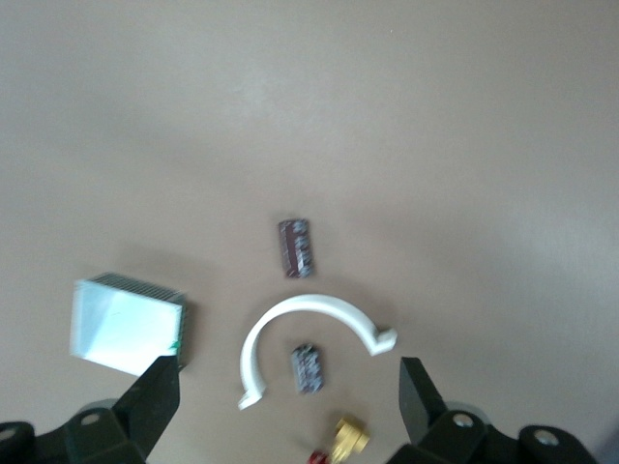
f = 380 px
Q1. Let's figure out how wide the grey plate is. Use cm. A rough figure will do.
A1. Just about 14 centimeters.

Q2. Give the depth of the grey plate relative to the camera. Use cm. A rough figure will do.
A2. Roughly 43 centimeters.

